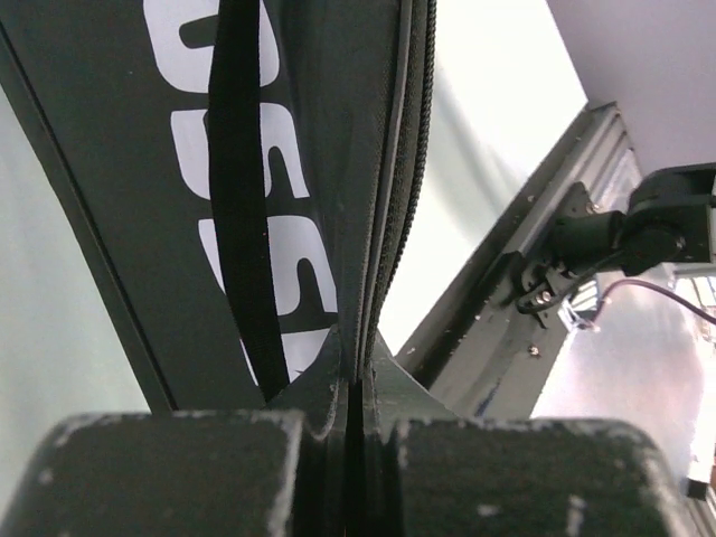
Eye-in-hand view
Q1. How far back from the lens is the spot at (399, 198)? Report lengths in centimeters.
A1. 10.3cm.

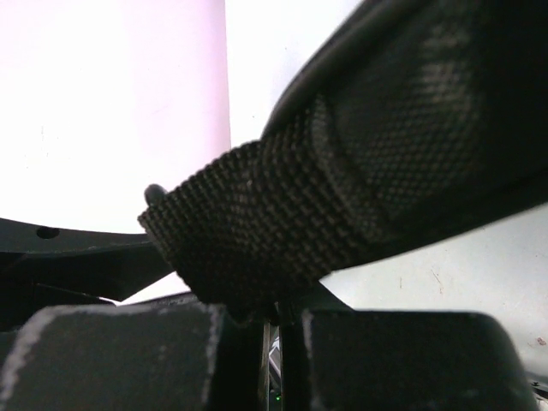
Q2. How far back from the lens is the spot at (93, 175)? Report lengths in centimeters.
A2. 63.4cm.

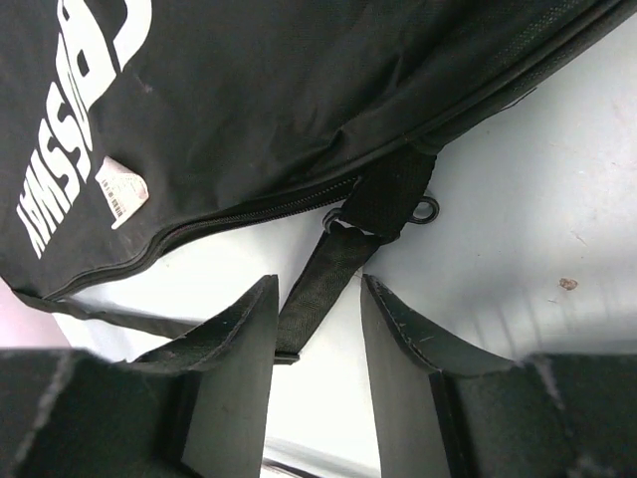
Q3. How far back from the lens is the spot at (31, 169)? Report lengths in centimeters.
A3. 30.8cm.

